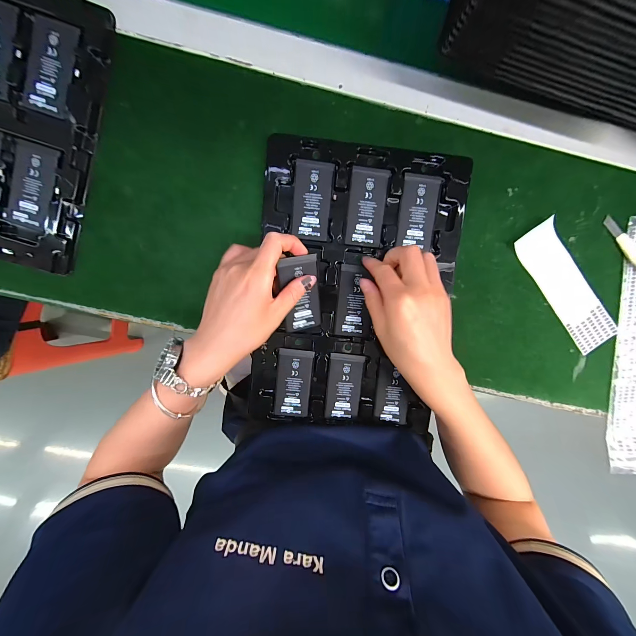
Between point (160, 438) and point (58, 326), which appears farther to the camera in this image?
point (58, 326)

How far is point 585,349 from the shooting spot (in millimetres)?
348

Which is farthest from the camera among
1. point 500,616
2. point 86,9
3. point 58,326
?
point 58,326

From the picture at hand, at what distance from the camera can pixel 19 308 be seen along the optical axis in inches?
22.46

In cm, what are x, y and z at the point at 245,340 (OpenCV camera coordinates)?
(-6.9, 2.1, 25.6)

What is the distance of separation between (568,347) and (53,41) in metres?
0.677

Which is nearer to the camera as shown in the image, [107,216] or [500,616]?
[500,616]

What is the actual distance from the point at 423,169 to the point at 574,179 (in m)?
0.178

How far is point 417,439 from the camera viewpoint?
1.028ft

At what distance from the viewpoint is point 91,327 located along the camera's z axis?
1.110 metres

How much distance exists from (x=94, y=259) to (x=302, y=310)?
24.9 centimetres

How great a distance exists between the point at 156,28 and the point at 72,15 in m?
0.076

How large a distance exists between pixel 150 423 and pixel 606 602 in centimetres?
44.6

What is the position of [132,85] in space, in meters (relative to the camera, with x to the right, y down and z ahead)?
(-0.198, -0.248, 0.288)

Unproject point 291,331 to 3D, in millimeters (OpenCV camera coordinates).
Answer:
(-30, 15, 308)

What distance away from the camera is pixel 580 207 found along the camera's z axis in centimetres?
32.0

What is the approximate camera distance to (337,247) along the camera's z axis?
0.316 meters

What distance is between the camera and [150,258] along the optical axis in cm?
31.5

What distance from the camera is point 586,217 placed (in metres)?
0.322

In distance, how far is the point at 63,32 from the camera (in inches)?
10.75

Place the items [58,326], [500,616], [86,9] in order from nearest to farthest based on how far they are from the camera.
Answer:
[500,616]
[86,9]
[58,326]

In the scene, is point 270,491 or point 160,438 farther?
point 160,438

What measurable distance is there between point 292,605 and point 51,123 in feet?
1.572
